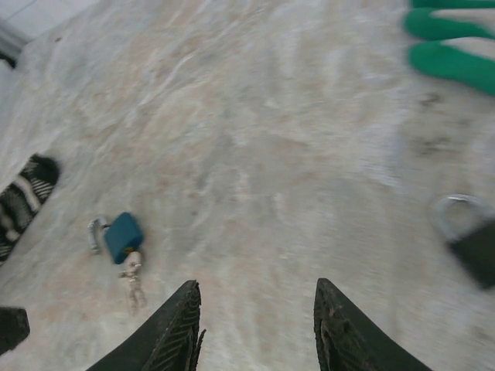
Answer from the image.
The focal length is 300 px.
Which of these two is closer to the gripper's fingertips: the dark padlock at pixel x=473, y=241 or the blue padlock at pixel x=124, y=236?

dark padlock

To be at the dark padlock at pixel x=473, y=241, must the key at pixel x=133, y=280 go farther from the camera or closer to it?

closer

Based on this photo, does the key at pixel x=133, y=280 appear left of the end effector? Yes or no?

Yes.

